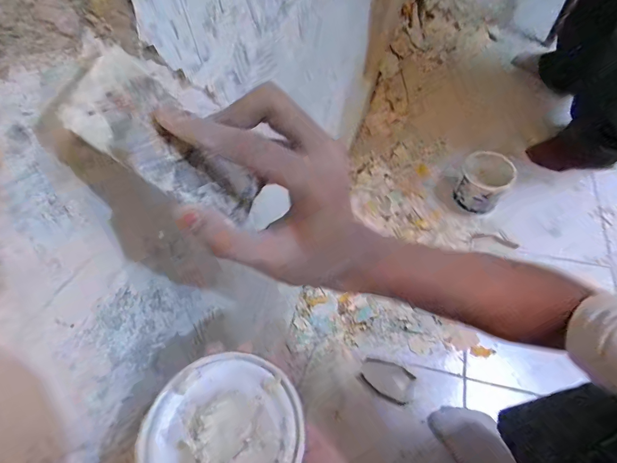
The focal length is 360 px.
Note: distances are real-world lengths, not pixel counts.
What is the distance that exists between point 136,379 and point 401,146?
33.81 inches

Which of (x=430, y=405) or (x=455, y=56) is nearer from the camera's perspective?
(x=430, y=405)

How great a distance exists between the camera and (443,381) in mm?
702

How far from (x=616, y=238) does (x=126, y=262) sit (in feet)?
3.41

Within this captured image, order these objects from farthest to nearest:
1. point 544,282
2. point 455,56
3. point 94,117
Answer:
point 455,56 → point 544,282 → point 94,117

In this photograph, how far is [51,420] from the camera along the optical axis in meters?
0.20

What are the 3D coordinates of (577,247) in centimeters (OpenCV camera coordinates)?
(62.7, 3.8, 84.8)

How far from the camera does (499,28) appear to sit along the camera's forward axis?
122.2 centimetres

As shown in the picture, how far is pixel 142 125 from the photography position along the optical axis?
17.1 cm

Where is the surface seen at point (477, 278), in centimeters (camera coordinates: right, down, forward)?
(15.3, 4.2, 32.9)

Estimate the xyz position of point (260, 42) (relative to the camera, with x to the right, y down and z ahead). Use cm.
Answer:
(-4.5, -17.6, 33.9)

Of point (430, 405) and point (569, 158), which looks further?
point (569, 158)

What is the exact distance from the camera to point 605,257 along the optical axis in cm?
83.7

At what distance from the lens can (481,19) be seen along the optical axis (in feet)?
4.20

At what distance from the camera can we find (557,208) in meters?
0.86

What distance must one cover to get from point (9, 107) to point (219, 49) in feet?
0.55

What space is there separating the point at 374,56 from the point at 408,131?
0.23m

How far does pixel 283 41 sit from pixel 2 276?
0.34 metres

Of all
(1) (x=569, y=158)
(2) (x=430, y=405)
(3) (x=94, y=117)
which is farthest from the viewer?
(1) (x=569, y=158)

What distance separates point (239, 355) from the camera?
277mm

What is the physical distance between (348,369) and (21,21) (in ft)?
2.29

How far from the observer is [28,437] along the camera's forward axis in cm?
19.2

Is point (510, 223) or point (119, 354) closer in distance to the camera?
point (119, 354)
